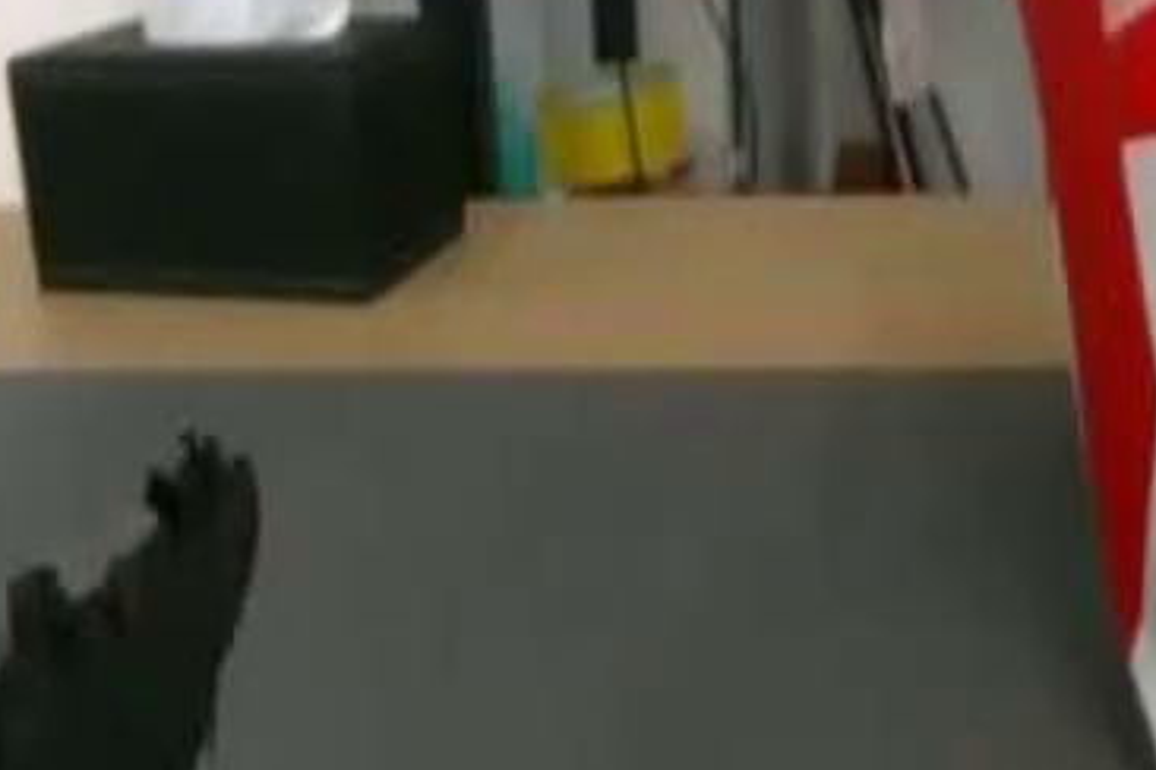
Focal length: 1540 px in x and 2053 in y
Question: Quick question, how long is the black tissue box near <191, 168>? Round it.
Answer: 23cm

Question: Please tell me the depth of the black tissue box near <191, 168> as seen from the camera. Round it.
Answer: 78cm

